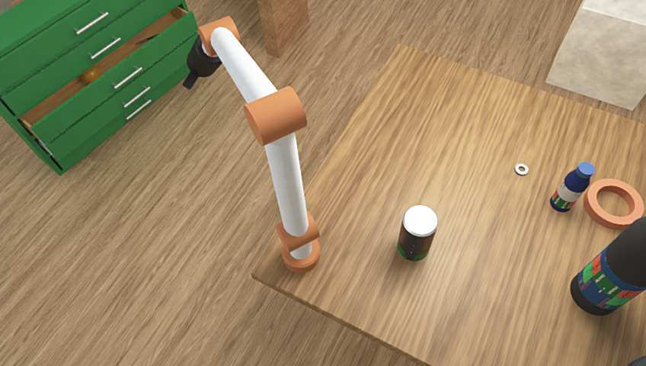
[request] What distance is the bottle at (572, 187) from the camera at? I need it in cm. No need to be exact.
[reply] 98
[request] Tell me the distance from the viewpoint to the can at (417, 232). I need it in cm. No need to be exact.
[reply] 90
[request] Judging by depth only, is the spot at pixel (439, 35) nearer to the viewer than the spot at pixel (127, 68)?
[reply] No
[request] Give the 3D distance separating the can at (417, 232) and the spot at pixel (200, 48). I need it in cm. No need to be exact.
[reply] 58
[request] What depth would a depth sensor at the camera report for the spot at pixel (200, 48)? I need it in cm. No need to be exact.
[reply] 102
